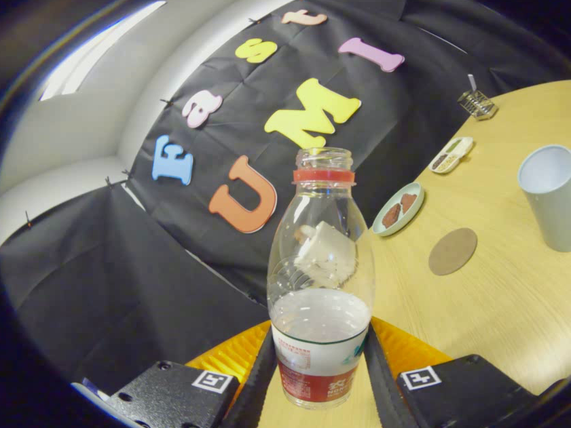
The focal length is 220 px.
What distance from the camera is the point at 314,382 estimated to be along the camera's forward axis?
0.306 feet

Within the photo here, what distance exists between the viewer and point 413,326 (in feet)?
0.697

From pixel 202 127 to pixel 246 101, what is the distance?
9.70 inches

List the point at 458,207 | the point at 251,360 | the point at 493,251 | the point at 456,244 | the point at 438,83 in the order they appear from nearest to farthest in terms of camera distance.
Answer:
1. the point at 251,360
2. the point at 493,251
3. the point at 456,244
4. the point at 458,207
5. the point at 438,83

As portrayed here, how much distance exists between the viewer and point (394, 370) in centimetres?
6.4

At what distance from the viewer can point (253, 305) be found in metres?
0.865

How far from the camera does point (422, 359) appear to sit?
66mm

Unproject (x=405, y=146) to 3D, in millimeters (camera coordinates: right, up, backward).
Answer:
(405, 284, -662)

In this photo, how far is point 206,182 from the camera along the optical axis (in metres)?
0.942

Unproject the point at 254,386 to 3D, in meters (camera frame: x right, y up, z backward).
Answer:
(-0.018, -0.084, -0.067)

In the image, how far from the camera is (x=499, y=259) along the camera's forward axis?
0.166 metres

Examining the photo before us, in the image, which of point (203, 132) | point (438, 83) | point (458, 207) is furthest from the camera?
point (203, 132)

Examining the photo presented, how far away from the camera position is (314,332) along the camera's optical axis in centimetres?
9.1

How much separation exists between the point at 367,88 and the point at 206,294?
3.654 ft

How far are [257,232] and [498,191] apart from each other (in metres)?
0.813

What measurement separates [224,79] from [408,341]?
118.9 centimetres

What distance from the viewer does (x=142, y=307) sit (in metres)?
0.661

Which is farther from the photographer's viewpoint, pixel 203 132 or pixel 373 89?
pixel 203 132

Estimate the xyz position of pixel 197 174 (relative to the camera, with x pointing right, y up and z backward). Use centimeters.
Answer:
(-40.7, 21.1, -95.4)

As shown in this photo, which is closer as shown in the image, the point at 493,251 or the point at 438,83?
the point at 493,251

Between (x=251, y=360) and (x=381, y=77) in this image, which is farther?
(x=381, y=77)

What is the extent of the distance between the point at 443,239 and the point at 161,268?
0.964m

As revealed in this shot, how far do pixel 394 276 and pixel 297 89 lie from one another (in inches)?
32.47
